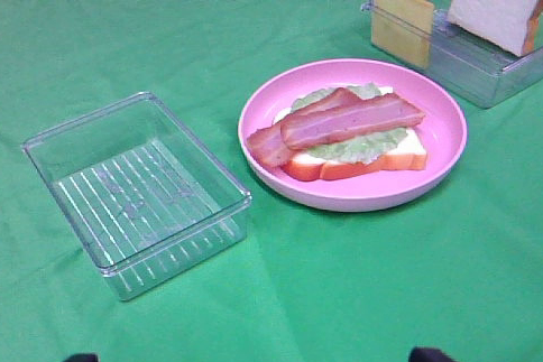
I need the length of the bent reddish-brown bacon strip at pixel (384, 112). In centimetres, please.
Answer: Looks like 13.5 cm.
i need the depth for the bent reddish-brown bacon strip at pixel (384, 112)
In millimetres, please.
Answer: The depth is 527 mm.
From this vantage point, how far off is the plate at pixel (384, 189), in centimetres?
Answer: Estimated at 50.1 cm.
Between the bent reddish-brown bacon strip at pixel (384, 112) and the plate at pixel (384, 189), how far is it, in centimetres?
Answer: Roughly 8.0 cm in a straight line.
